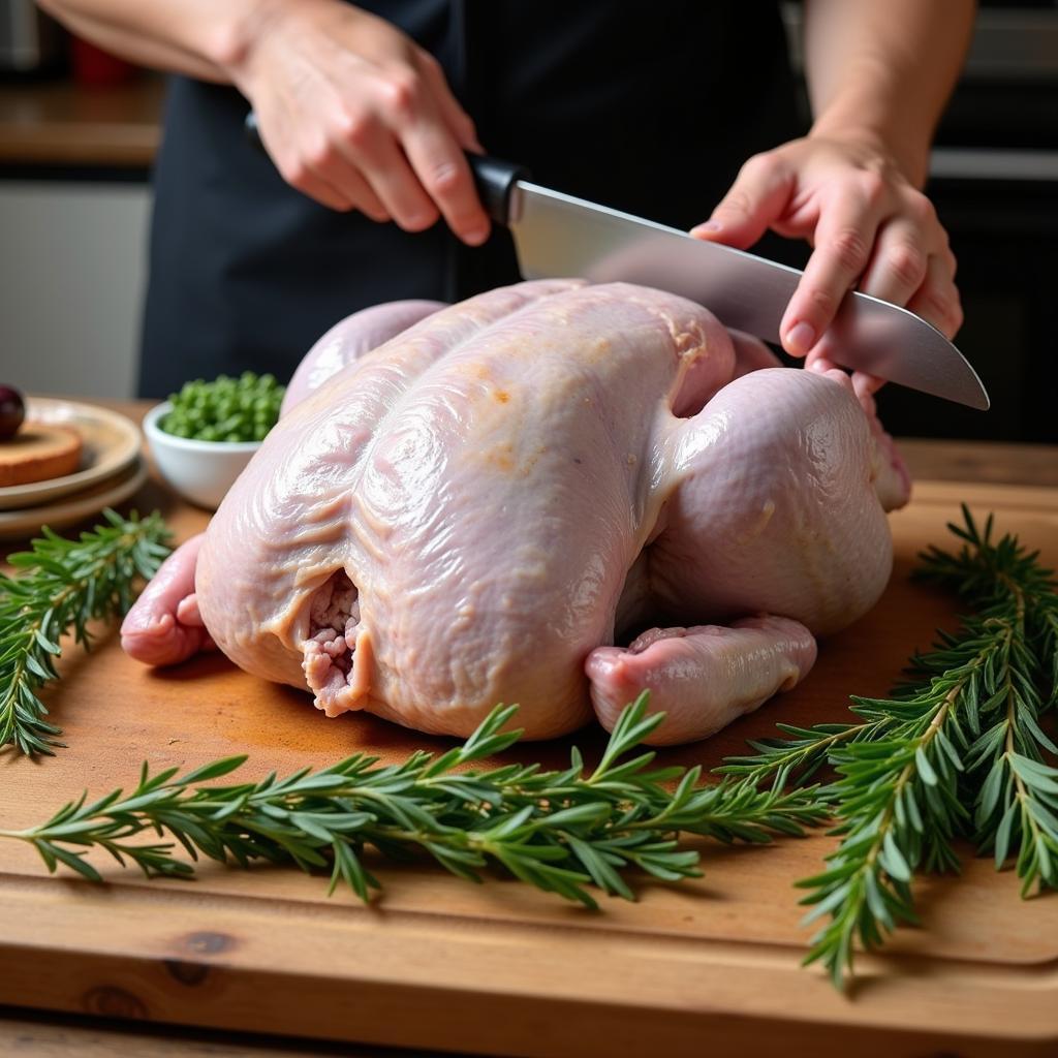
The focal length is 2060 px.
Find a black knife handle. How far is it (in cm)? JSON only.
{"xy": [479, 167], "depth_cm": 103.6}
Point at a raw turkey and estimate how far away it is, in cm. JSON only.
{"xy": [539, 519], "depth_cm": 81.2}
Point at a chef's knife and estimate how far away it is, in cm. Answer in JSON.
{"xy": [706, 280], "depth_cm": 96.8}
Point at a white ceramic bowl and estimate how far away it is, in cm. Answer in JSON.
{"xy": [195, 460], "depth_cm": 105.0}
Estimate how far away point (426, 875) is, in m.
0.770
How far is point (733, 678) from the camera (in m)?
0.835
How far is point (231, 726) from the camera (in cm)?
86.1
